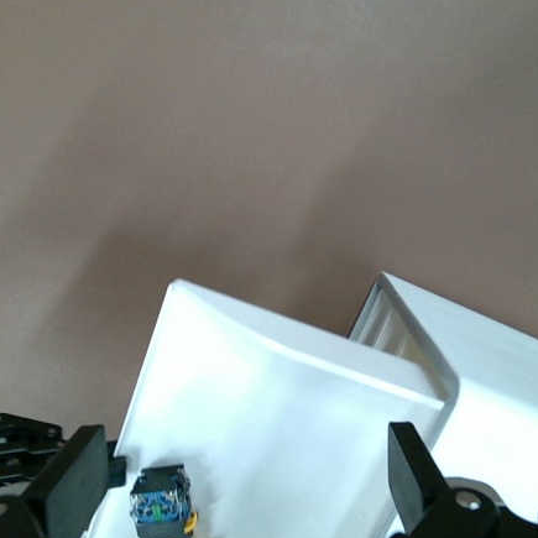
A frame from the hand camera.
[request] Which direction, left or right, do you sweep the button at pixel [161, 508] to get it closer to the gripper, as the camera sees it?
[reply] right
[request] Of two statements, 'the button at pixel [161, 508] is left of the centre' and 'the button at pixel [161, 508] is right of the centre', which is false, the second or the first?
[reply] the second
